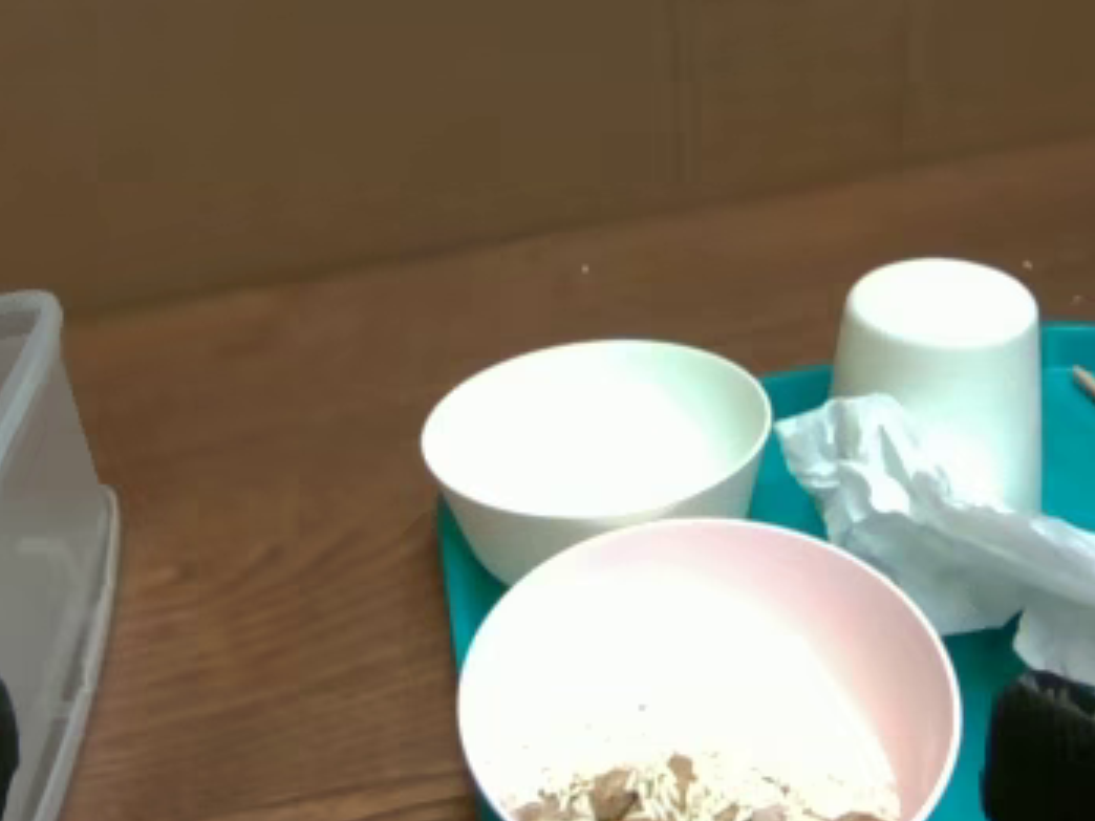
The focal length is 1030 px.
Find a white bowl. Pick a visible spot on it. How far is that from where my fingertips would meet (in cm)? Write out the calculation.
Where the fingertips would meet: at (494, 711), depth ≈ 9.5 cm
White bowl: at (684, 583), depth ≈ 29.0 cm
Ahead = object depth - fingertip depth = 29.0 - 9.5 = 19.5 cm
Right of the fingertips ≈ 5.2 cm
Down from the fingertips ≈ 3.2 cm
Distance = √(ahead² + right² + down²) = √(19.5² + 5.2² + 3.2²) = 20.4 cm
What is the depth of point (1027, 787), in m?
0.089
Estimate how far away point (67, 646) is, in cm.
33.6
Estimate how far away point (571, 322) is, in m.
0.522
